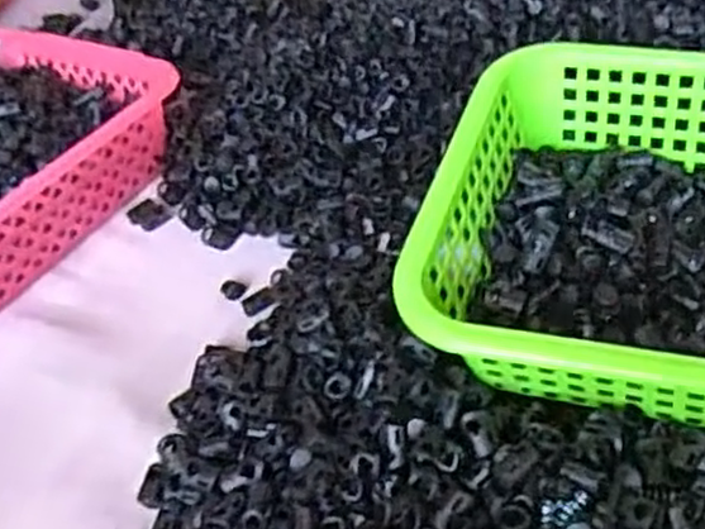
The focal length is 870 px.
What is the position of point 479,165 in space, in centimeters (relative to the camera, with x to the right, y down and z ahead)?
(6.8, -5.3, 45.5)

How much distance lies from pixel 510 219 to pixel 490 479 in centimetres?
14.6

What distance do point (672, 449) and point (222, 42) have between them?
563 millimetres

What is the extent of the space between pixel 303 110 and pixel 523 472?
1.166 feet

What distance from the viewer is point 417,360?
1.412 ft

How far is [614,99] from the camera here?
0.49 meters

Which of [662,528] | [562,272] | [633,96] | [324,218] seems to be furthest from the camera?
[324,218]

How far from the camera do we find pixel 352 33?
2.197 ft

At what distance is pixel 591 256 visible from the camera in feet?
1.37

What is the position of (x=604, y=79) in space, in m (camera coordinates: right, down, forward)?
(0.146, -0.107, 0.483)

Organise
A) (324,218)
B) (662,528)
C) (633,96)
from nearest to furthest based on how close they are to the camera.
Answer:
(662,528) < (633,96) < (324,218)

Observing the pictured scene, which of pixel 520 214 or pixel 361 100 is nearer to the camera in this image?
pixel 520 214

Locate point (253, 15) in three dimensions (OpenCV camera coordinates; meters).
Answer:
(-0.090, -0.232, 0.812)

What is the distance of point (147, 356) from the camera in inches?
20.13

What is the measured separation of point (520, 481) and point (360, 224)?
0.25 metres

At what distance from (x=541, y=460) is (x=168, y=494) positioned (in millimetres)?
186

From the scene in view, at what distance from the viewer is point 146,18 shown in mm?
824

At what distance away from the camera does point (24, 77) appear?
0.69 m

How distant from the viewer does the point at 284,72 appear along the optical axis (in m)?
0.66

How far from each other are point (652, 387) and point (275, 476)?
0.583 ft

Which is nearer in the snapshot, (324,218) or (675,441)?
(675,441)

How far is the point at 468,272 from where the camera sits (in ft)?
1.43

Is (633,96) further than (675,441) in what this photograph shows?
Yes
